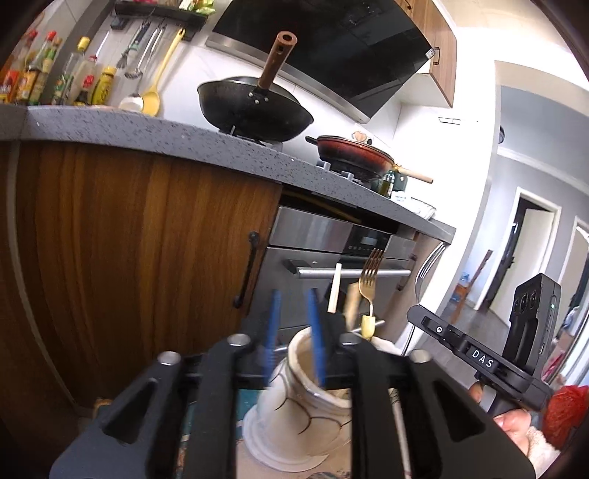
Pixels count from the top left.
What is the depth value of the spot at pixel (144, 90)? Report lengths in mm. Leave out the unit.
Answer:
532
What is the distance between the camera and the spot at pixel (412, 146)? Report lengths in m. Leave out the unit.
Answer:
1.173
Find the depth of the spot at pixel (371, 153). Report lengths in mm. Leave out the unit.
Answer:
712
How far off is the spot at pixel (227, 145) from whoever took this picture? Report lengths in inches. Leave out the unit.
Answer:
10.8
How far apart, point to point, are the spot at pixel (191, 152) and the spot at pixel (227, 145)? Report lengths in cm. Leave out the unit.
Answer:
5.0
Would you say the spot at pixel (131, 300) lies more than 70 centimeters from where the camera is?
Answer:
No.
